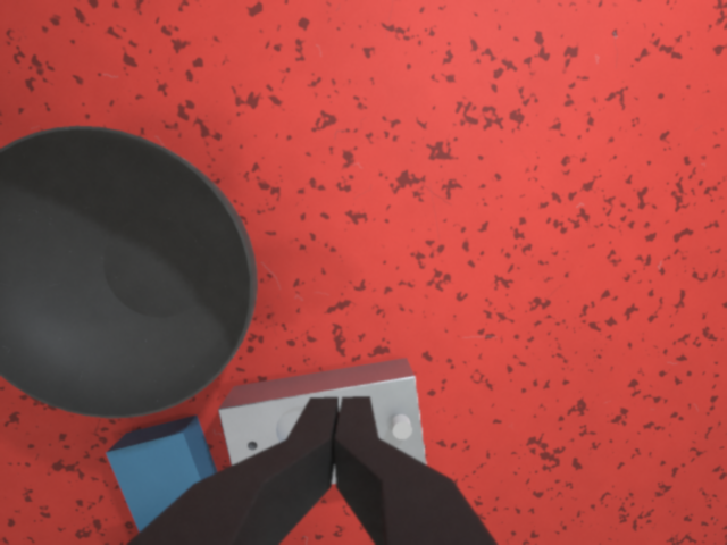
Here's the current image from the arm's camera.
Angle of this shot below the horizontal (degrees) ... 81°
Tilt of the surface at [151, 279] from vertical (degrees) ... 90°
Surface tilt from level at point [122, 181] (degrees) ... 33°
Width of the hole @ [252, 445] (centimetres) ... 0.6 cm
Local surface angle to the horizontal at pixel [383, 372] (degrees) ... 90°
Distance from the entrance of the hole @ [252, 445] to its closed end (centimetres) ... 0.6 cm
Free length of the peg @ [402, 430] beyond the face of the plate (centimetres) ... 0.7 cm
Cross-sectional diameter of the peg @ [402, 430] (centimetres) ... 1.1 cm
